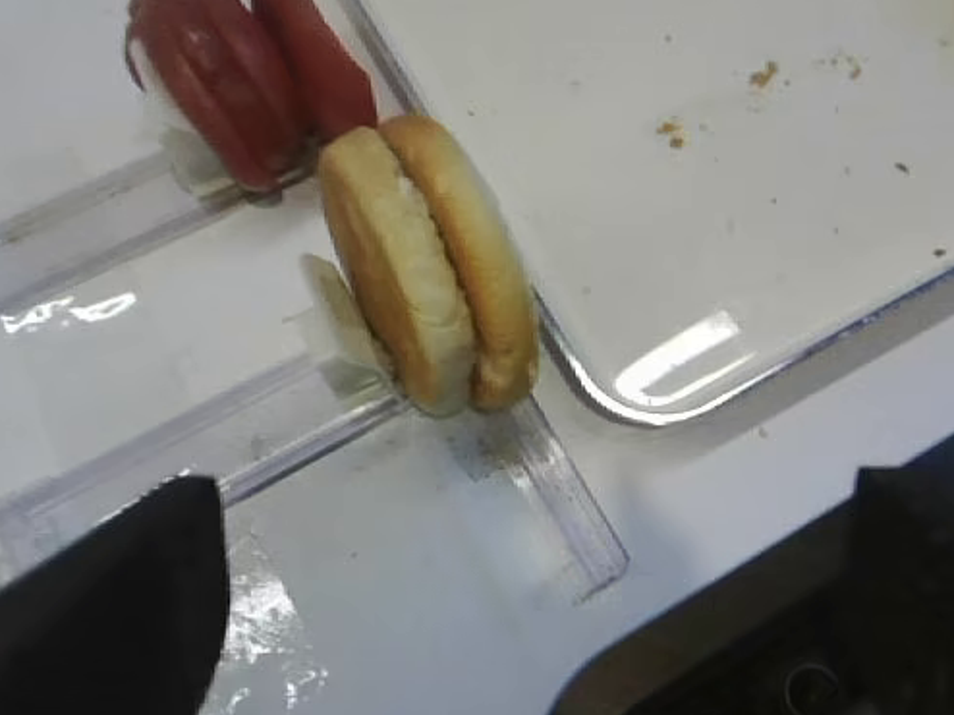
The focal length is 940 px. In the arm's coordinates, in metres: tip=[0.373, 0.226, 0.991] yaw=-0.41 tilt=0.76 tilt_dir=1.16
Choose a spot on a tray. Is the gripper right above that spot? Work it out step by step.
Tray: at (746, 126)
Where the gripper would land: (533, 636)
Offset right in the image ≈ 0.081 m
Offset up in the image ≈ 0.181 m
Image right, in the arm's axes = (cos(yaw), sin(yaw)) = (cos(-0.41), sin(-0.41)) = (0.917, -0.399)
Image up, in the arm's axes = (-sin(yaw), cos(yaw)) = (0.399, 0.917)
Move = offset right × image right + offset up × image up = 0.081 × (0.917, -0.399) + 0.181 × (0.399, 0.917) = (0.146, 0.134) m
New position = tip + move = (0.373, 0.226) + (0.146, 0.134) = (0.519, 0.360) m
Length of the move = √(0.146² + 0.134²) = 0.198 m
Lined up (within 0.02 m)? 0.198 ≥ 0.02, so no
